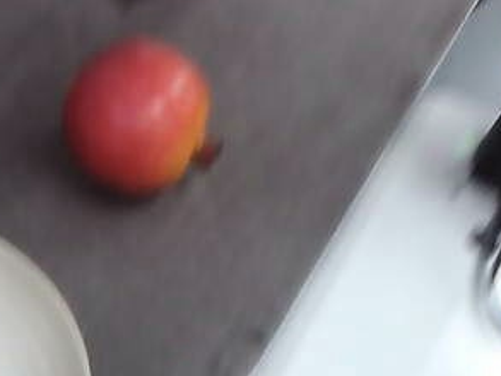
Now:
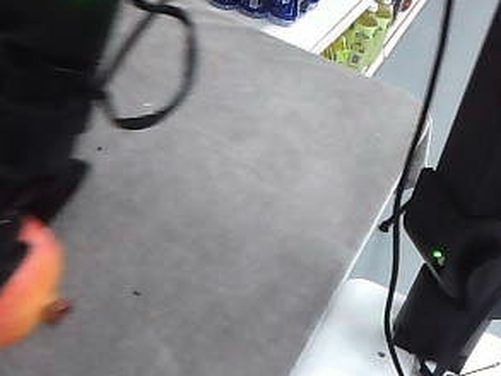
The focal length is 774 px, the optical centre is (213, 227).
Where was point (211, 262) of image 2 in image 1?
[261, 71]
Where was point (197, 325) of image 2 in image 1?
[240, 151]
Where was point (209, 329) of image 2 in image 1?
[254, 156]
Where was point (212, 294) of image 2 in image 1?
[260, 113]
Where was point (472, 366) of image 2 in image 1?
out of view
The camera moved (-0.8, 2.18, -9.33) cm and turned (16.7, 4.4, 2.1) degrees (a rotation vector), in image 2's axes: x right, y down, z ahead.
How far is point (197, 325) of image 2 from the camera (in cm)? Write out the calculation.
Match in image 1: (240, 151)
Lens distortion: small
Corrected for the turn = (240, 151) rotated by (-16.7, -4.4, -2.1) degrees = (181, 379)
Parallax in y = 379 - 325 = 54 px
Pixels from centre = 379 - 227 = 152 px
Depth = (focal length * move down - pixels from centre * move ahead) / parallax = (774 * 2.18 - 152 * (-9.33)) / 54 = (1687.32 - (-1418.16)) / 54 = 3105.48 / 54 = 57.5 cm
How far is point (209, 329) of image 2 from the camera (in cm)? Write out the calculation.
Match in image 1: (254, 156)
Lens distortion: small
Corrected for the turn = (254, 156) rotated by (-16.7, -4.4, -2.1) degrees = (196, 384)
Parallax in y = 384 - 329 = 55 px
Pixels from centre = 384 - 227 = 157 px
Depth = (focal length * move down - pixels from centre * move ahead) / parallax = (774 * 2.18 - 157 * (-9.33)) / 55 = (1687.32 - (-1464.81)) / 55 = 3152.13 / 55 = 57.3 cm
